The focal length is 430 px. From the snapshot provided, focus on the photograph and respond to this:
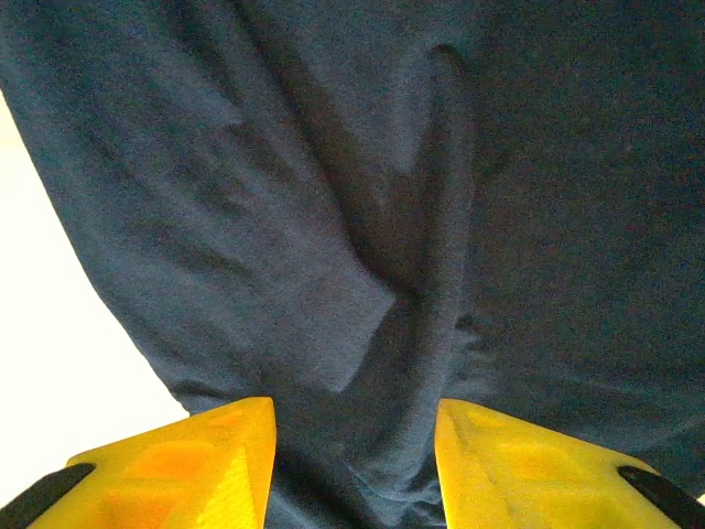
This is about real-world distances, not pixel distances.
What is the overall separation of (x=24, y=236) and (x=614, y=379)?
28.9cm

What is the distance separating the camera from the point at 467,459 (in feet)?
0.232

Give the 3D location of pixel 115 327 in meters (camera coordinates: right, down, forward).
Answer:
(-0.117, 0.031, 0.213)

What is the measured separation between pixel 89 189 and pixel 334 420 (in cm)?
15.9

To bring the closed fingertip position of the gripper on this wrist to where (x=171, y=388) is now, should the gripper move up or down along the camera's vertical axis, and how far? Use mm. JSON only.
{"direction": "down", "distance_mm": 29}

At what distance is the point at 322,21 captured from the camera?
0.577 feet

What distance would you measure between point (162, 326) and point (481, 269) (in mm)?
154

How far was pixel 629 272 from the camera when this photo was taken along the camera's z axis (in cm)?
19.2

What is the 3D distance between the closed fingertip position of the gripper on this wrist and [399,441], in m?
0.135

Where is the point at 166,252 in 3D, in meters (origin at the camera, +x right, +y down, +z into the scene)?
(-0.086, -0.005, 0.202)

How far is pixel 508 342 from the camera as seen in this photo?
0.662 ft

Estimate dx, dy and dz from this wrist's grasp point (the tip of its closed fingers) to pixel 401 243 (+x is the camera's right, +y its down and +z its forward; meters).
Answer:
(0.021, -0.043, 0.100)

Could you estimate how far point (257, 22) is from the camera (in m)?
0.177

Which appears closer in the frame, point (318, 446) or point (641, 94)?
point (641, 94)

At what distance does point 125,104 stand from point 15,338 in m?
0.133

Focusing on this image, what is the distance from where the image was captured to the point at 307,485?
224mm

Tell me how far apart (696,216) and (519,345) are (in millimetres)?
93

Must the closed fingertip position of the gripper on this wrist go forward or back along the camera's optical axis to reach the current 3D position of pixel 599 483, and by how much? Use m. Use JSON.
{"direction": "back", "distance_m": 0.034}

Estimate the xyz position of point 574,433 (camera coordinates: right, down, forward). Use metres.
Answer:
(0.109, 0.082, 0.210)

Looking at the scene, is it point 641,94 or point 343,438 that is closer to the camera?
point 641,94

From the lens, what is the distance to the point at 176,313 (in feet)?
0.683

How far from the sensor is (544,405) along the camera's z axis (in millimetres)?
207

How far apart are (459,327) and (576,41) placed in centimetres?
12.9

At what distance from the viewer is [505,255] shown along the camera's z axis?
19.4 centimetres
